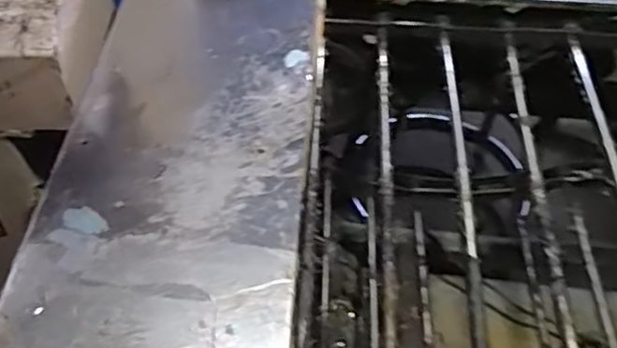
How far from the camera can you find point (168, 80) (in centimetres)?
58.6

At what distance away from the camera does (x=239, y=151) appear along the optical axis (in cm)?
53.6

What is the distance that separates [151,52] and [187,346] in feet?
0.989

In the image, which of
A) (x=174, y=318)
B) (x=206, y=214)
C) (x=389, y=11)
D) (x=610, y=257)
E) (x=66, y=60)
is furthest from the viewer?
(x=610, y=257)

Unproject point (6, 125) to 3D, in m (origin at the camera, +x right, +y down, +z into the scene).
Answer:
(-0.292, -0.046, 0.599)

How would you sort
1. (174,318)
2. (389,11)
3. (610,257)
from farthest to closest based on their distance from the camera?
(610,257), (389,11), (174,318)

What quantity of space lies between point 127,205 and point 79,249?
0.049 metres

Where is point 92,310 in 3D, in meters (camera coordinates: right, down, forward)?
(-0.149, 0.095, 0.444)

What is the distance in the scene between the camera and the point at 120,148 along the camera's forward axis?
1.754 feet

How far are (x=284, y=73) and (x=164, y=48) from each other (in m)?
0.123

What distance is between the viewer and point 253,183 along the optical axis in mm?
516

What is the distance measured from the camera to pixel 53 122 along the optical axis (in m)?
0.598

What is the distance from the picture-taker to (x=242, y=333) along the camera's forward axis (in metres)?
0.440

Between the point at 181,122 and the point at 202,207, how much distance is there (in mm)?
92

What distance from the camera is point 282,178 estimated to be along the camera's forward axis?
520mm

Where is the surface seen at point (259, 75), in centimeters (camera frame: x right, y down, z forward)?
(-4.5, -9.1, 59.8)

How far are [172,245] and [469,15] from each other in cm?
43.3

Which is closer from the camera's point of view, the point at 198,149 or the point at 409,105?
the point at 198,149

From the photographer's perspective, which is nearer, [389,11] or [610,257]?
[389,11]

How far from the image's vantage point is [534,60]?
2.526 ft

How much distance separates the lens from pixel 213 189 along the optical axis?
1.671 feet

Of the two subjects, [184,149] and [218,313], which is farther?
[184,149]
